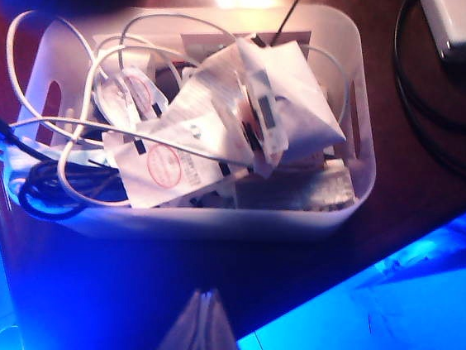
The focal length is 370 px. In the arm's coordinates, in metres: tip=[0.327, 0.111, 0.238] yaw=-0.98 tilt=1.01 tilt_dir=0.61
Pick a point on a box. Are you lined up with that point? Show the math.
Box: pixel (335, 218)
Where the gripper would land if it went straight down: (238, 322)
Error right in the picture ≈ 0.059 m
Error up in the picture ≈ 0.054 m
Picture right, in the arm's axes = (cos(yaw), sin(yaw)) = (cos(-0.98), sin(-0.98)) = (0.557, -0.830)
Picture up, in the arm's axes = (-sin(yaw), cos(yaw)) = (0.830, 0.557)
Move = error right × picture right + error up × picture up = 0.059 × (0.557, -0.830) + 0.054 × (0.830, 0.557) = (0.078, -0.019) m
Target = tip + move = (0.327, 0.111) + (0.078, -0.019) = (0.405, 0.092) m
Length of the move = √(0.078² + (-0.019)²) = 0.080 m
Lined up (within 0.02 m)? 0.080 ≥ 0.02, so no
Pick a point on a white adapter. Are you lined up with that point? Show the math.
White adapter: pixel (463, 15)
Where the gripper would land if it went straight down: (238, 322)
Error right in the picture ≈ 0.193 m
Error up in the picture ≈ 0.244 m
Picture right, in the arm's axes = (cos(yaw), sin(yaw)) = (cos(-0.98), sin(-0.98)) = (0.557, -0.830)
Picture up, in the arm's axes = (-sin(yaw), cos(yaw)) = (0.830, 0.557)
Move = error right × picture right + error up × picture up = 0.193 × (0.557, -0.830) + 0.244 × (0.830, 0.557) = (0.310, -0.024) m
Target = tip + move = (0.327, 0.111) + (0.310, -0.024) = (0.637, 0.087) m
Length of the move = √(0.310² + (-0.024)²) = 0.311 m
Lined up (within 0.02 m)? 0.311 ≥ 0.02, so no
